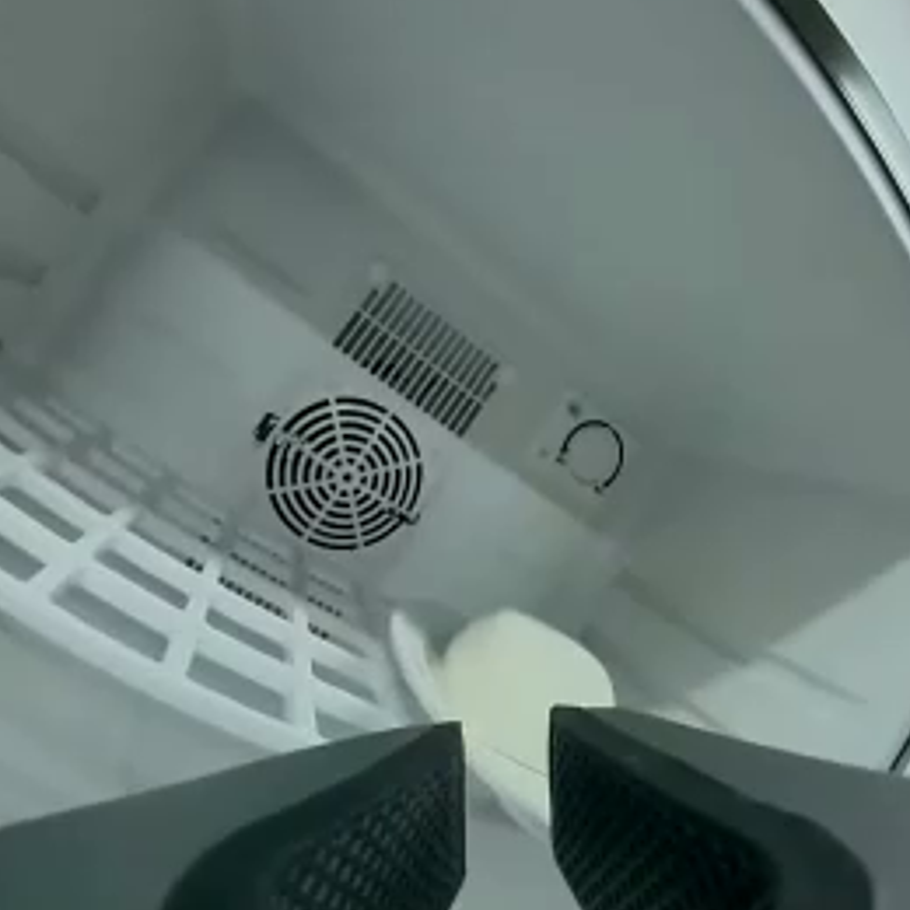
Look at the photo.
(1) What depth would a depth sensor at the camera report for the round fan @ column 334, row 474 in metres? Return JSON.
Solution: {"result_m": 0.257}
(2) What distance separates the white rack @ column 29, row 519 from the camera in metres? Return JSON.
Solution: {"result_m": 0.107}
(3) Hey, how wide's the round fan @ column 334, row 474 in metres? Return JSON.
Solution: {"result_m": 0.082}
